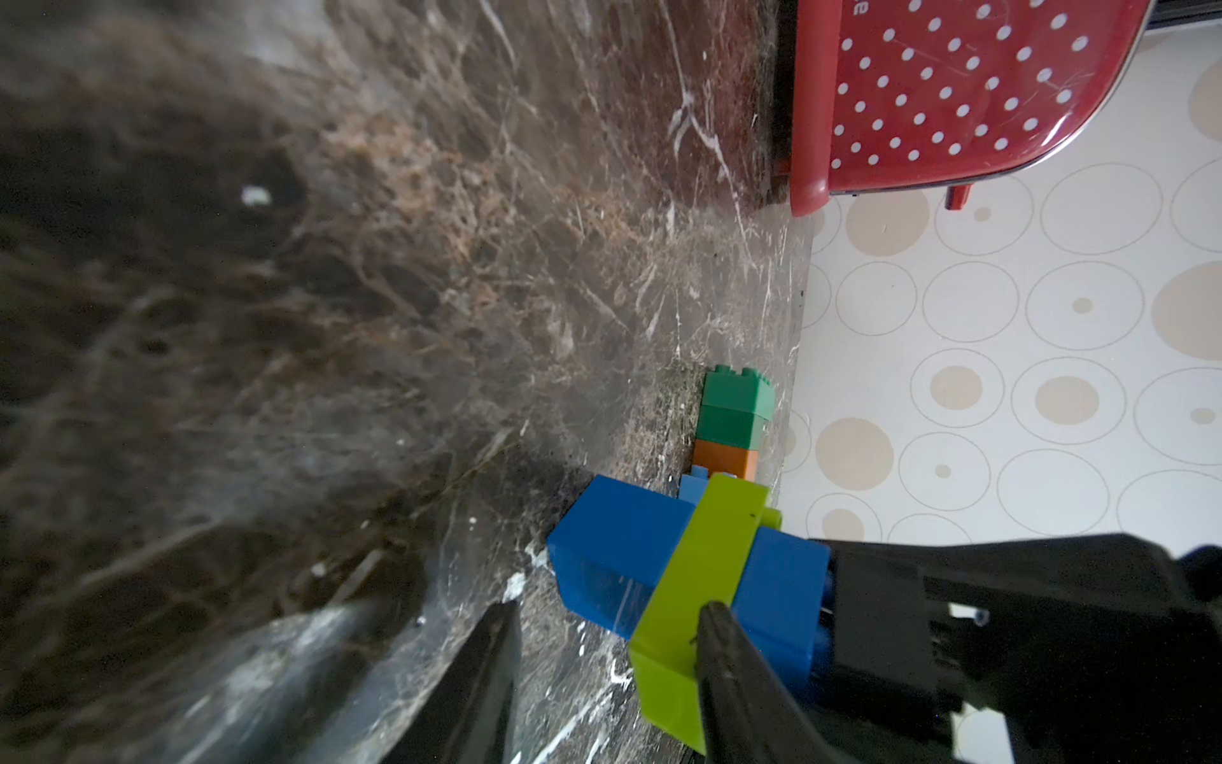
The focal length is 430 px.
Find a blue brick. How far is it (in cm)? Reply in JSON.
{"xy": [613, 542], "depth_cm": 13.0}
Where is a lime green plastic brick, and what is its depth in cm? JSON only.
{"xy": [710, 555], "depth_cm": 11.9}
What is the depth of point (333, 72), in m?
0.068
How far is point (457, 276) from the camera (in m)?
0.094
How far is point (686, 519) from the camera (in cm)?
13.3
